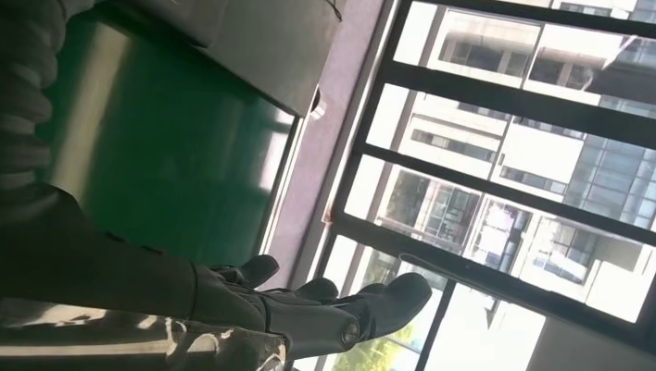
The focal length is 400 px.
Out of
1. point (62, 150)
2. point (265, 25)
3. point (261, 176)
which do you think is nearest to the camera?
point (62, 150)

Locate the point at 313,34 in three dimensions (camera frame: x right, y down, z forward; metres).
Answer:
(-0.023, -0.239, 0.631)

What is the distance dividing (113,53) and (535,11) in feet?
9.729

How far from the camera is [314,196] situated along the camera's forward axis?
272.8 centimetres

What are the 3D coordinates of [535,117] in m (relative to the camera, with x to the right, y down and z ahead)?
(1.290, -0.427, 2.491)

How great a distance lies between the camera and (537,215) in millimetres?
2396

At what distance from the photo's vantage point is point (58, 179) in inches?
14.47

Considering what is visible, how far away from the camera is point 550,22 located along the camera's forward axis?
8.641 feet

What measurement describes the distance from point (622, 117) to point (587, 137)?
0.667ft

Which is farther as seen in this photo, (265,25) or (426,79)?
(426,79)

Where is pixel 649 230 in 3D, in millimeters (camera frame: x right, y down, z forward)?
(1747, 248, 2169)

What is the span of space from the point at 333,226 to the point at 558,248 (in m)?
1.392

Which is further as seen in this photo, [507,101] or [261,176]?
[507,101]

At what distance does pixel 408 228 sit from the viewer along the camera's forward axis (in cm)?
268.9

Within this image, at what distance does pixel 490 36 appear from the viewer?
2783 millimetres

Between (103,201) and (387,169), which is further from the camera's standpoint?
(387,169)

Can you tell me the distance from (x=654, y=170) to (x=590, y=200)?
0.349 meters

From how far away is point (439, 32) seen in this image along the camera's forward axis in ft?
9.567

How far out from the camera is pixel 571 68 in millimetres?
2528

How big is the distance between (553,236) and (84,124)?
2534 mm

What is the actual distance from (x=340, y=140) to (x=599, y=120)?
1566 mm

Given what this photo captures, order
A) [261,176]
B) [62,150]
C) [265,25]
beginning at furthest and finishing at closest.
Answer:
1. [261,176]
2. [265,25]
3. [62,150]

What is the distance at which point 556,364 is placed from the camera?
2.171 meters
